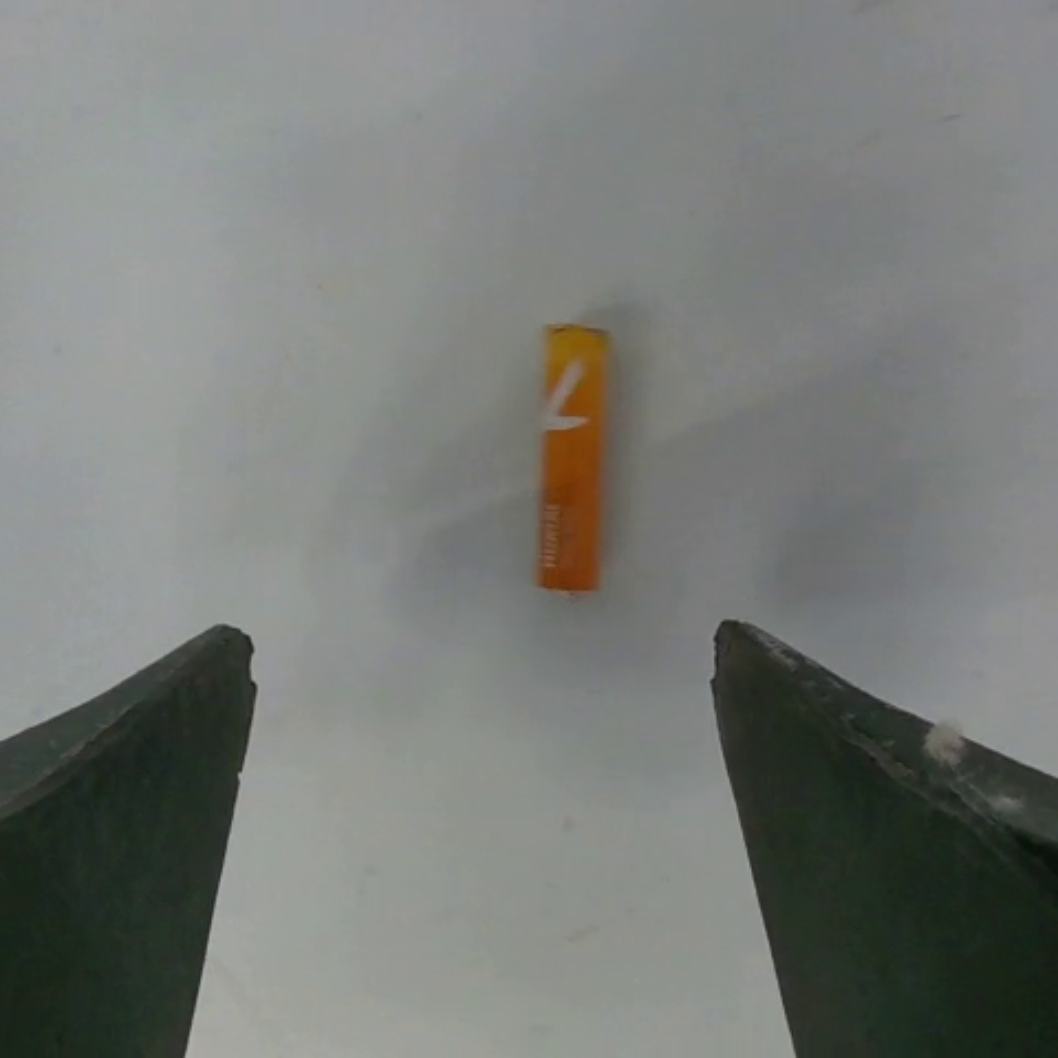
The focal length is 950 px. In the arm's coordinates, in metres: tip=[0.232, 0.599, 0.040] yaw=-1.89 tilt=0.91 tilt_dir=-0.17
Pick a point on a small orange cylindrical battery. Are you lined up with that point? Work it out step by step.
Small orange cylindrical battery: pixel (576, 342)
Where the gripper would land if it went straight down: (500, 630)
Gap right in the image ≈ 0.014 m
Gap up in the image ≈ 0.049 m
Image right, in the arm's axes = (cos(yaw), sin(yaw)) = (cos(-1.89), sin(-1.89)) = (-0.314, -0.949)
Image up, in the arm's axes = (-sin(yaw), cos(yaw)) = (0.949, -0.314)
Move = gap right · image right + gap up · image up = 0.014 · (-0.314, -0.949) + 0.049 · (0.949, -0.314) = (0.042, -0.029) m
New position = tip + move = (0.232, 0.599) + (0.042, -0.029) = (0.274, 0.570) m
Distance to move = √(0.042² + (-0.029)²) = 0.051 m
Lined up (within 0.02 m)? 0.051 ≥ 0.02, so no
